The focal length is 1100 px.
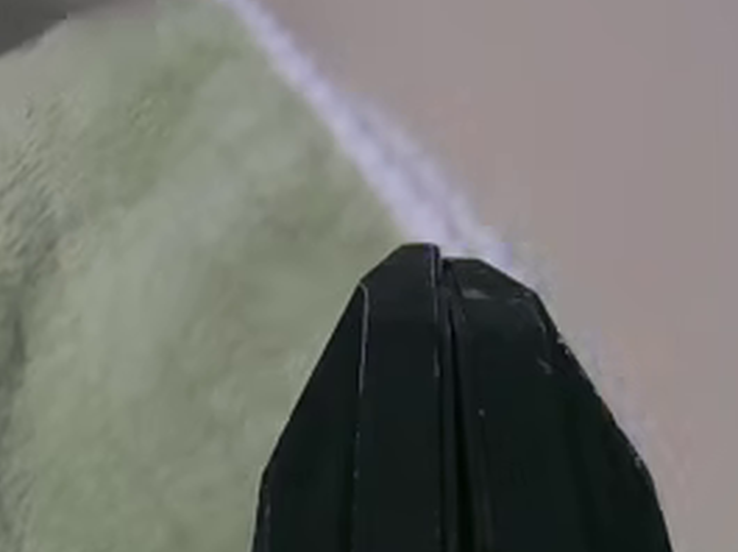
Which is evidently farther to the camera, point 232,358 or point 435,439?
point 232,358

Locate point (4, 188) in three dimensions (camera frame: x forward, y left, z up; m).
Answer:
(0.272, 0.092, 0.022)

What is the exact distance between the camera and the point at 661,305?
266 millimetres

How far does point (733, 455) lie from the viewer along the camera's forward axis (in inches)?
9.39

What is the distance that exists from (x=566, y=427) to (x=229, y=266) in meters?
0.171

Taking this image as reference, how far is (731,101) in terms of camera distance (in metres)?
0.321

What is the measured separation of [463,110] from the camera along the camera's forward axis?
0.309m

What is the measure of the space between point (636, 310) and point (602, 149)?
0.058 metres

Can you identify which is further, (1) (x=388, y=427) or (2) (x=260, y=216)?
(2) (x=260, y=216)

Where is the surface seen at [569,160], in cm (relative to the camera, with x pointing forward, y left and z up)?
(29.7, -5.4, 3.1)

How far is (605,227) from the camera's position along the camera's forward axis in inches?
11.09

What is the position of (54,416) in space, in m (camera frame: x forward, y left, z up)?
(0.229, 0.066, -0.029)

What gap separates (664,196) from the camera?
0.291m

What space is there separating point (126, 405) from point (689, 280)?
5.42 inches

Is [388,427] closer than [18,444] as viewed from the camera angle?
Yes

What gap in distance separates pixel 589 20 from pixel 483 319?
10.05 inches

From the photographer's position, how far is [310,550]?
86mm

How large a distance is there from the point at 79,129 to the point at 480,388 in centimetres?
21.4

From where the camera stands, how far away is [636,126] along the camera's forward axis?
0.310 metres

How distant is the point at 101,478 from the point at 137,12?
0.162 m

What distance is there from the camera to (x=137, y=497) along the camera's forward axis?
21.7 centimetres
